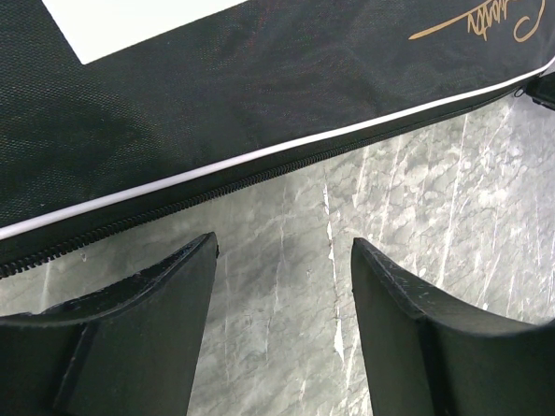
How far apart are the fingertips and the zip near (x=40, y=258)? 8.6 centimetres
